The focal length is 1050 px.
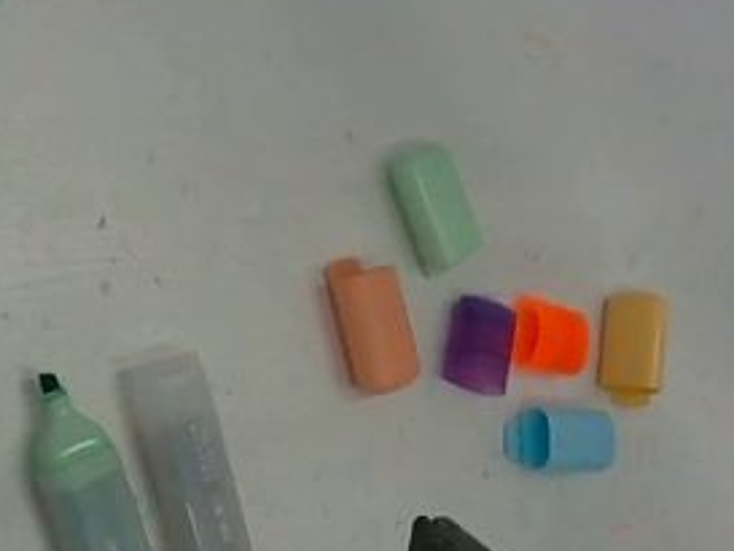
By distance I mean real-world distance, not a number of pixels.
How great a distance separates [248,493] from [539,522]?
135mm

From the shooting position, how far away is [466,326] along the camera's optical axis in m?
0.377

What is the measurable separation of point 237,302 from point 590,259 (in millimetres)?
176

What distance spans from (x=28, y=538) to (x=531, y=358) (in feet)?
0.658

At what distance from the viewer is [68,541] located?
0.268 m

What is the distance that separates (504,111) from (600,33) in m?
0.077

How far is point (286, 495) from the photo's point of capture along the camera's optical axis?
327mm

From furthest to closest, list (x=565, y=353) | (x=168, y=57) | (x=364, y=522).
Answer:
(x=565, y=353), (x=364, y=522), (x=168, y=57)

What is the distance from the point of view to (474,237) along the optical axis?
0.376 metres

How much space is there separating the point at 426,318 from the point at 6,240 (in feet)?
0.511

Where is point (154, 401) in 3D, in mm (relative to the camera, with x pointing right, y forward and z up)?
(-60, 290, -36)

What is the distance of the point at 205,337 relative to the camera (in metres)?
0.316

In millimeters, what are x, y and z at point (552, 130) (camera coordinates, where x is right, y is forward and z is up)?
(73, 436, 57)

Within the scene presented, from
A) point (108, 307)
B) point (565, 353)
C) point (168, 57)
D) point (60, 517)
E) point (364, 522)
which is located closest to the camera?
point (60, 517)

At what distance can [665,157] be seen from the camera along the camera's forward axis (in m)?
0.486

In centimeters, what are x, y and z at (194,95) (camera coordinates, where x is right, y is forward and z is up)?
(-5.3, 32.5, 5.5)

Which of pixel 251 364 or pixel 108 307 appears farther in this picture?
pixel 251 364

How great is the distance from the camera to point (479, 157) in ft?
1.331

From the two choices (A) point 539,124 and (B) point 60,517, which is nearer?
(B) point 60,517

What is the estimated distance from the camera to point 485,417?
39.0cm

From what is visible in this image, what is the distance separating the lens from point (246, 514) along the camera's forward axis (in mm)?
317

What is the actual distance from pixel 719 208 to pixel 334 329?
0.242 metres

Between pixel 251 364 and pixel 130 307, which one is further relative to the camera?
pixel 251 364
